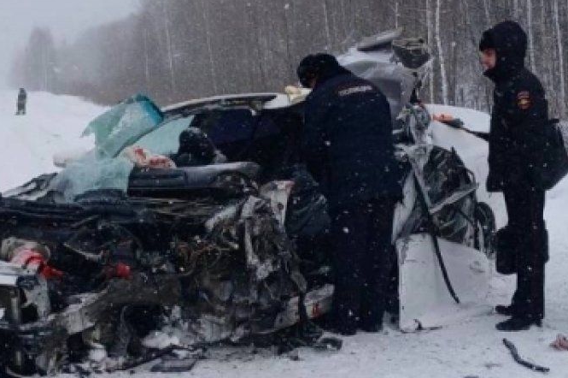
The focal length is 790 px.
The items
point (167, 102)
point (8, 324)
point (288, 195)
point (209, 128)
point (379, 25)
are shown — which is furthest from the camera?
point (167, 102)

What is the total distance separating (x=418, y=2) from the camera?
2723 cm

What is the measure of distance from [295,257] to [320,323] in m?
0.70

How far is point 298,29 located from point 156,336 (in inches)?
1251

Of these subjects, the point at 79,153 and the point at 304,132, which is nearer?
the point at 304,132

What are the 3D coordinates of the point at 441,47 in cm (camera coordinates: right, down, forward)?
(447, -404, 2280)

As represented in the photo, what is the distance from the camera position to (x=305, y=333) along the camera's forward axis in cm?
489

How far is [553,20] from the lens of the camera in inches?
1040

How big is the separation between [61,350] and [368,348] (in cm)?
181

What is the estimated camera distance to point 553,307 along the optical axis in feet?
18.3

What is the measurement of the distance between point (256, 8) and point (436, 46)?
16984mm

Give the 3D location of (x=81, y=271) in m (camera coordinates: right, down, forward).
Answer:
(-1.14, 0.46, 4.42)

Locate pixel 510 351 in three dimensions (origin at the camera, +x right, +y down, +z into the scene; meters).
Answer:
(1.28, 0.92, 4.63)

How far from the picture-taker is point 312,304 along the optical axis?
4.88m

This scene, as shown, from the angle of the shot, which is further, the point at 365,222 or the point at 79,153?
the point at 79,153

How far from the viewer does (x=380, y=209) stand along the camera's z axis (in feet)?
16.4

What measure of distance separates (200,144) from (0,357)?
7.83 ft

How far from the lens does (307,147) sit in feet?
16.7

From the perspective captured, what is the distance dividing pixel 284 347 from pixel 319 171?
3.75ft

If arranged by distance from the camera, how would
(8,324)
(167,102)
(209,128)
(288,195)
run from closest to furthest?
(8,324) < (288,195) < (209,128) < (167,102)

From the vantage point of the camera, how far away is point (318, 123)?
16.5 ft

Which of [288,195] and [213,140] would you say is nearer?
[288,195]

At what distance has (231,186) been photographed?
467 cm
